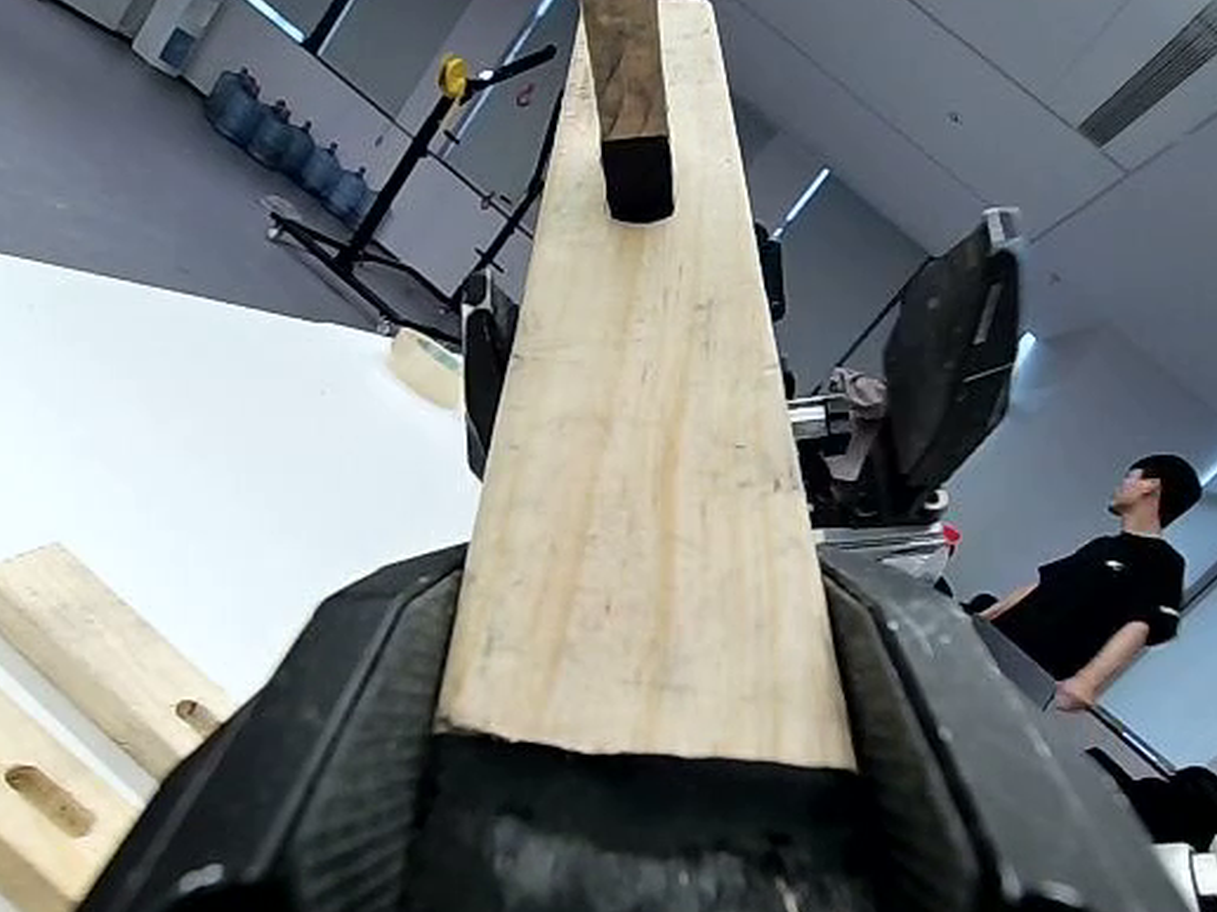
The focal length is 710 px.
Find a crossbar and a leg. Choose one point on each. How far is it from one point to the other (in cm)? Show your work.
Crossbar: pixel (614, 45), depth: about 10.3 cm
Leg: pixel (647, 397), depth: about 9.7 cm
Gap across the image: about 5.1 cm
Depth gap = 10.3 - 9.7 = 0.6 cm
Straight-line distance = sqrt(gap across the image^2 + depth gap^2) = sqrt(5.1^2 + 0.6^2) = 5.1 cm
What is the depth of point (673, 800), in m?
0.068
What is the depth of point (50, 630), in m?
0.279
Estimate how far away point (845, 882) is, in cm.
6.6
